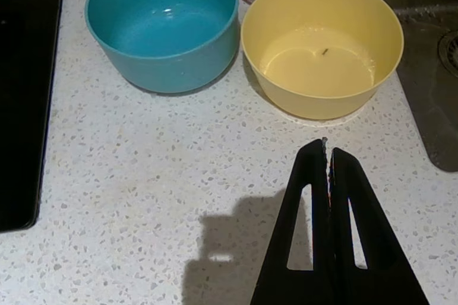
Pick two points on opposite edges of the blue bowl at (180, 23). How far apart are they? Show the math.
Physical span ≈ 11.2 cm
Edges: (87, 23), (238, 23)
Span in pixels = 238 − 87 = 151 px
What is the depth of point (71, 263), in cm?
26.0
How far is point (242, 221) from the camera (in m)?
0.278
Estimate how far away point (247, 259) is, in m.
0.266
